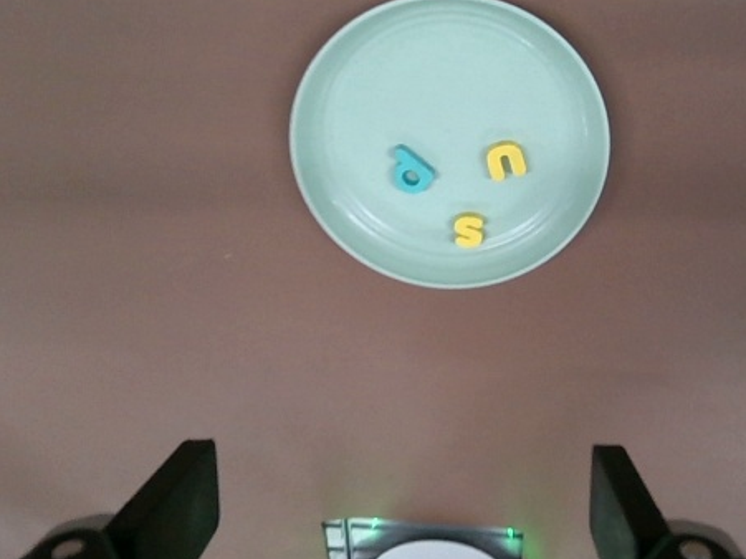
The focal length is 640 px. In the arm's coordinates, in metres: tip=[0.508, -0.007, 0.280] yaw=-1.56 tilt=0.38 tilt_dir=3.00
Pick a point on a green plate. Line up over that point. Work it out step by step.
Green plate: at (445, 78)
Spot straight below the gripper: (455, 114)
Offset right in the picture ≈ -0.006 m
Offset up in the picture ≈ 0.024 m
Picture right, in the arm's axes = (cos(yaw), sin(yaw)) = (cos(-1.56), sin(-1.56)) = (0.011, -1.000)
Picture up, in the arm's axes = (-sin(yaw), cos(yaw)) = (1.000, 0.011)
Move = offset right × picture right + offset up × picture up = -0.006 × (0.011, -1.000) + 0.024 × (1.000, 0.011) = (0.024, 0.006) m
Target = tip + move = (0.508, -0.007) + (0.024, 0.006) = (0.532, -0.001) m
Length of the move = √(0.024² + 0.006²) = 0.025 m
Lined up already (within 0.02 m)? 0.025 ≥ 0.02, so no
